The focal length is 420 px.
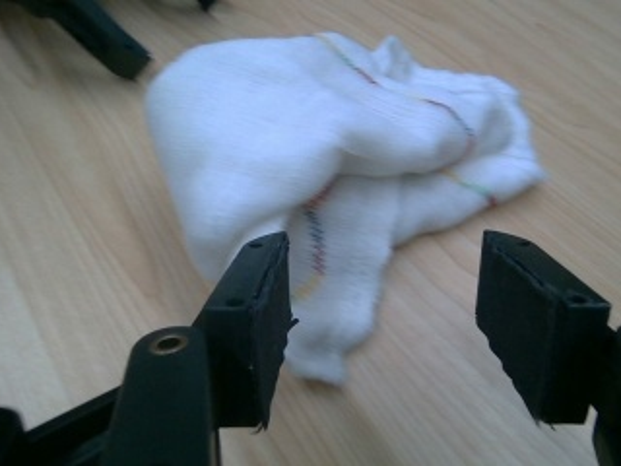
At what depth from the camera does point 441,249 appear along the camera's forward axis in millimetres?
180

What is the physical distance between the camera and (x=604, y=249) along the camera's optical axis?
181mm

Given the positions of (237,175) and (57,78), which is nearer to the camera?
(237,175)

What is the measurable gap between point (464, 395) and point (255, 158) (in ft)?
0.366

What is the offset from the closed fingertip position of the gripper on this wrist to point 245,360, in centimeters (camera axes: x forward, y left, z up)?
(-3.9, 3.0, -1.3)

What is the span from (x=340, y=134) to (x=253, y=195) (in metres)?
0.038

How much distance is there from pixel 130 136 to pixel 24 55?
0.088 m

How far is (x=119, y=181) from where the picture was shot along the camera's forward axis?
7.69 inches

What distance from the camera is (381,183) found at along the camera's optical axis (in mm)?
170

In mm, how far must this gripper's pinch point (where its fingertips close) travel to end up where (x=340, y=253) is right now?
53

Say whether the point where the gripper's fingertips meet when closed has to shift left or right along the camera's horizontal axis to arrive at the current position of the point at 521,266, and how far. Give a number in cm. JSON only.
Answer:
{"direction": "right", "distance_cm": 2.3}

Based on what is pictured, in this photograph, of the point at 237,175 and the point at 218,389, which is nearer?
the point at 218,389

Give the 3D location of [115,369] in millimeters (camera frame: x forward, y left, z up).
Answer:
(151, 67, -47)

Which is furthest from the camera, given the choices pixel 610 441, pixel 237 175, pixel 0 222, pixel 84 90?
pixel 84 90

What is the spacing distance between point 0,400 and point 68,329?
0.028 m

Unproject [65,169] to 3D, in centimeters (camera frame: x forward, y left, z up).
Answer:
(19.8, 10.9, 2.8)

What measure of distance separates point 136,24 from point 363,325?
22.4cm

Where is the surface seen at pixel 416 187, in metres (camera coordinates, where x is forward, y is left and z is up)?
(0.176, -0.045, 0.019)

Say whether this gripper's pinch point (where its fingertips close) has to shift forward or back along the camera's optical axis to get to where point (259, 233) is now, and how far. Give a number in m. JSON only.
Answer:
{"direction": "forward", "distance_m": 0.021}

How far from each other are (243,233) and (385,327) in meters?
0.068

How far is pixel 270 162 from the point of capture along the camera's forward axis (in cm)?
14.2

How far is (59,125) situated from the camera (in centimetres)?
21.3

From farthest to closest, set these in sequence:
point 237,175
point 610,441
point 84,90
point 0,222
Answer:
point 84,90, point 0,222, point 237,175, point 610,441

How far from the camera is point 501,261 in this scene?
87 mm

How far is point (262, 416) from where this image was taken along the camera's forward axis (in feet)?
0.246

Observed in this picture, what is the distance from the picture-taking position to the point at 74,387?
0.148 meters
